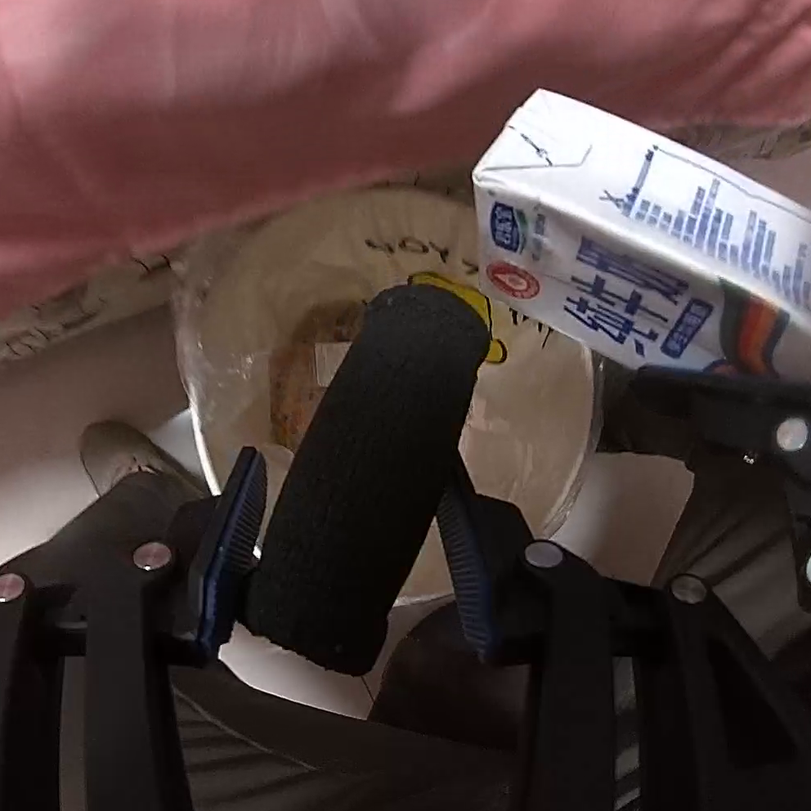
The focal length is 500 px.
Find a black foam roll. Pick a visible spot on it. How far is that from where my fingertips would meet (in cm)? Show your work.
Where the fingertips would meet: pixel (352, 468), depth ≈ 13.1 cm
Black foam roll: pixel (365, 482), depth ≈ 9.1 cm
Ahead = object depth - fingertip depth = 9.1 - 13.1 = -4.0 cm
Right of the fingertips ≈ 0.2 cm
Down from the fingertips ≈ -0.8 cm
Straight-line distance = √(ahead² + right² + down²) = √((-4.0)² + 0.2² + (-0.8)²) = 4.1 cm
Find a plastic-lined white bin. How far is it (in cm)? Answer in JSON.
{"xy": [512, 466], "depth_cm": 34.7}
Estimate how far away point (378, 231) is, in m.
0.343
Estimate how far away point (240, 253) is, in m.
0.275
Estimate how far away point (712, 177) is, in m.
0.086
